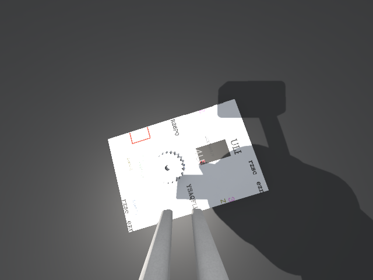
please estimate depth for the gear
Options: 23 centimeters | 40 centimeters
23 centimeters
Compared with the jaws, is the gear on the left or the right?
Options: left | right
left
